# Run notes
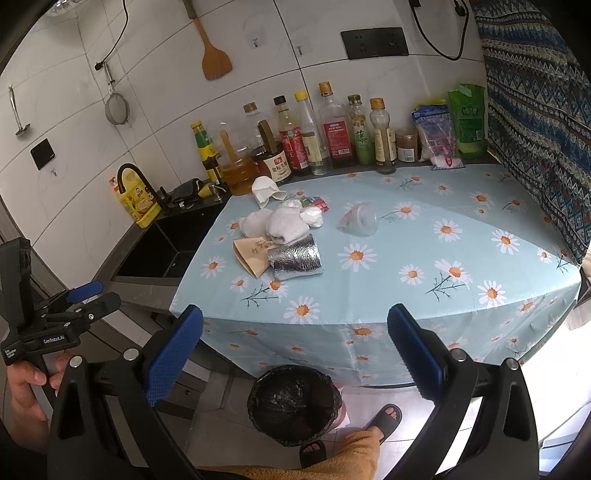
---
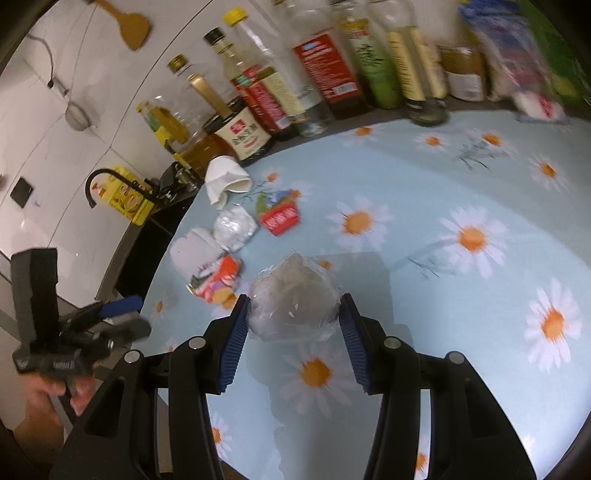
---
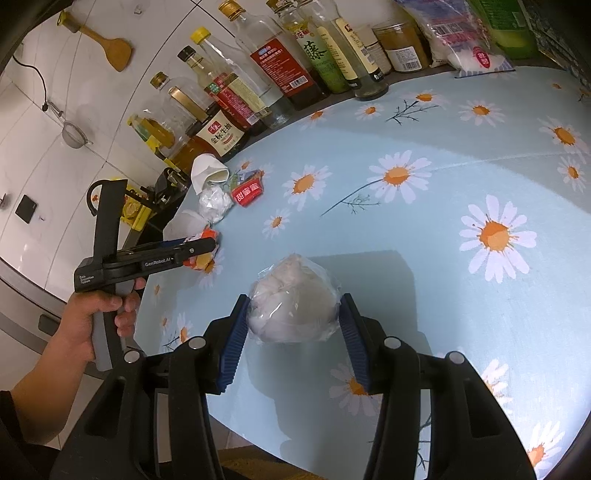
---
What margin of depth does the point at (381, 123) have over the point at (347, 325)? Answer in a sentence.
In this image, the point at (381, 123) is behind the point at (347, 325) by roughly 4.7 inches.

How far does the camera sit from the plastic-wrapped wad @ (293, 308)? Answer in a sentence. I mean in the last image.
Looking through the camera, the plastic-wrapped wad @ (293, 308) is about 3.9 inches away.

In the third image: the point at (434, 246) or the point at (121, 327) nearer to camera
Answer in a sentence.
Looking at the point at (434, 246) and the point at (121, 327), what sits nearer the lens is the point at (434, 246).

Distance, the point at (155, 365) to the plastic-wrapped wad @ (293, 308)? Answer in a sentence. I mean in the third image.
Between the point at (155, 365) and the plastic-wrapped wad @ (293, 308), the distance is 2.5 inches.

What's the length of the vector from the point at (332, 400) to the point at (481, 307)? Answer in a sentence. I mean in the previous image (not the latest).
The straight-line distance between the point at (332, 400) and the point at (481, 307) is 4.8 inches.

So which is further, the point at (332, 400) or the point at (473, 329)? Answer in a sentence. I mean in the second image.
When the point at (332, 400) and the point at (473, 329) are compared by camera distance, the farther is the point at (332, 400).

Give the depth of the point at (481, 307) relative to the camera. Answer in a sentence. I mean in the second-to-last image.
From the lens, the point at (481, 307) is about 4.3 inches away.

